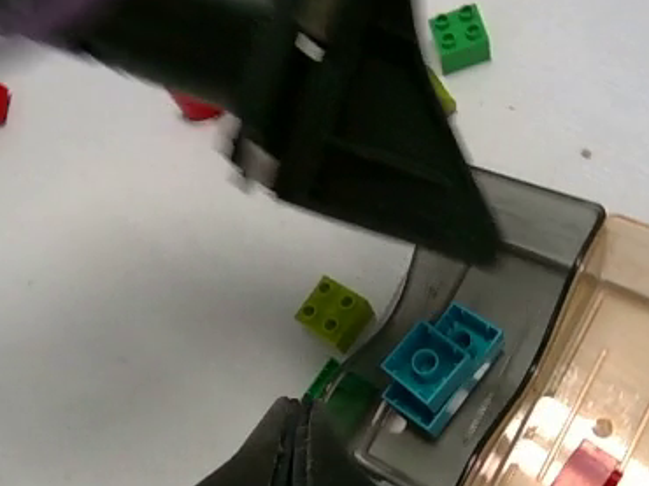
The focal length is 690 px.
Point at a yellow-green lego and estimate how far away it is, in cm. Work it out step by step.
Location: (335, 314)
Opposite edges: (309, 294), (360, 331)
Apparent size = sqrt((360 - 309)^2 + (331 - 294)^2) = 63 px
True size: about 3.6 cm
Depth = focal length * true size / apparent size = 690 * 3.6 / 63 = 39.4 cm
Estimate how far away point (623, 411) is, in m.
0.35
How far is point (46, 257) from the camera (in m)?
0.48
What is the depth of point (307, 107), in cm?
21.0
